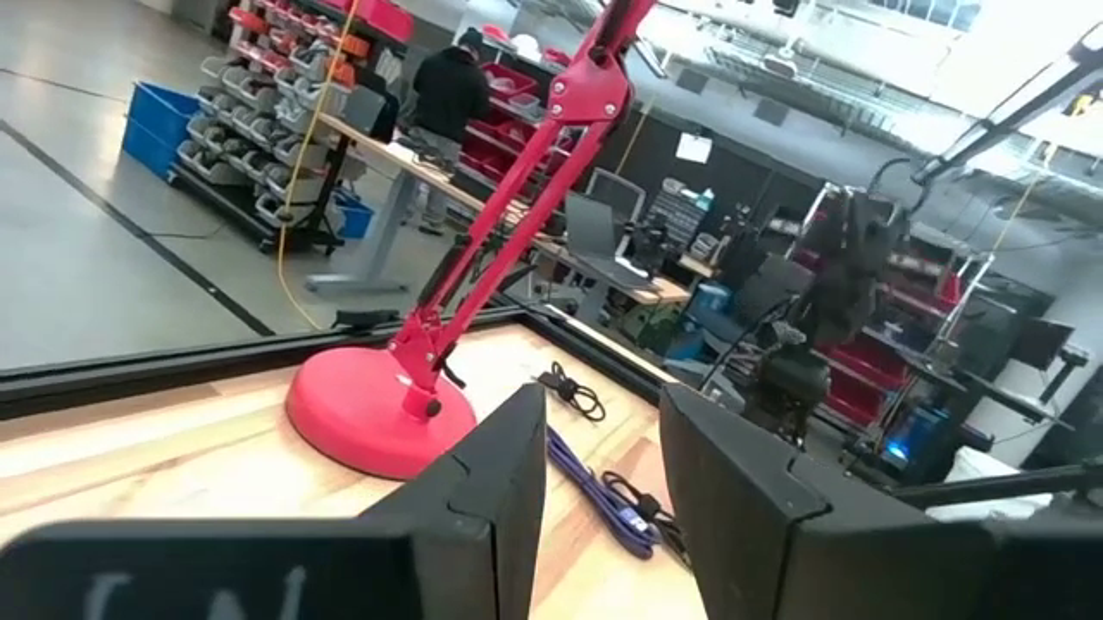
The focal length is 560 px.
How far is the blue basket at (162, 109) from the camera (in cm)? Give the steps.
True span ~ 44.5 cm
Edge pixels: (141, 160), (169, 90)
Span in pixels = sqrt((169 - 141)**2 + (160 - 90)**2) = 75 px
Distance from the camera = focal length * true span / span in pixels = 560 * 44.5 / 75 = 332.3 cm
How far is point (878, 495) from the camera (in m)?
0.064
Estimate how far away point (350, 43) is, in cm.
272.0
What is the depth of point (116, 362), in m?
0.347
